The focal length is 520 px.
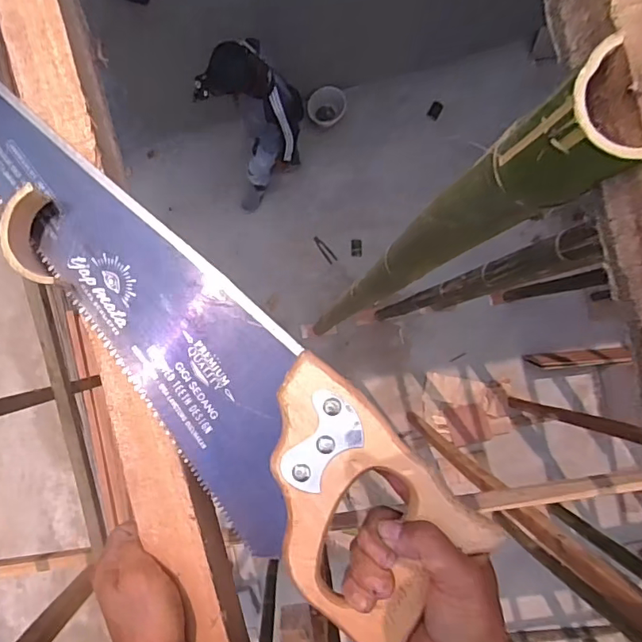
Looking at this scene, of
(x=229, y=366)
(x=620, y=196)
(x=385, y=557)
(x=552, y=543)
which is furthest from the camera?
(x=552, y=543)

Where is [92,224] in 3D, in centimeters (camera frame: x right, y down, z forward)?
(-17.1, -6.8, 36.5)

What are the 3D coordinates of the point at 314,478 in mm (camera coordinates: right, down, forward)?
(-8, 107, 334)

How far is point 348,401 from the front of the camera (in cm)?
33.9

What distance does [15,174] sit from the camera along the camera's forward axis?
0.368 m

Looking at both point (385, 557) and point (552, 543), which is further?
point (552, 543)

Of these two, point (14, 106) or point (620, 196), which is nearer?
point (14, 106)

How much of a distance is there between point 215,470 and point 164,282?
0.139m

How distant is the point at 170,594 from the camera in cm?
33.2

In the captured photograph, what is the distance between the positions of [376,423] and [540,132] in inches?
9.86

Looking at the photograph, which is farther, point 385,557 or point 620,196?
point 620,196

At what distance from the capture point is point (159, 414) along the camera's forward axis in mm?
353

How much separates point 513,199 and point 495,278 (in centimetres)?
142.4

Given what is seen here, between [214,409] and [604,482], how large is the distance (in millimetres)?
1938

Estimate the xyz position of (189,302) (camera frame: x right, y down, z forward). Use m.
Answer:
(-0.097, -0.010, 0.360)

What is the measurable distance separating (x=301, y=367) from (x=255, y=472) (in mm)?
81

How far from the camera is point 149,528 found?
0.353m

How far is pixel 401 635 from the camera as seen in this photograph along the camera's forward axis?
0.320 m

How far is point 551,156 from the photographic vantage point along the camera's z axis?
16.87 inches

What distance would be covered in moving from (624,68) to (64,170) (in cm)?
38.0

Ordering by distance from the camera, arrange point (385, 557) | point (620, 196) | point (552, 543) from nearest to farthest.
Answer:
1. point (385, 557)
2. point (620, 196)
3. point (552, 543)

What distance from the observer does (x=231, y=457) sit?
348 mm

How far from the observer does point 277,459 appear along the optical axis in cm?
33.8
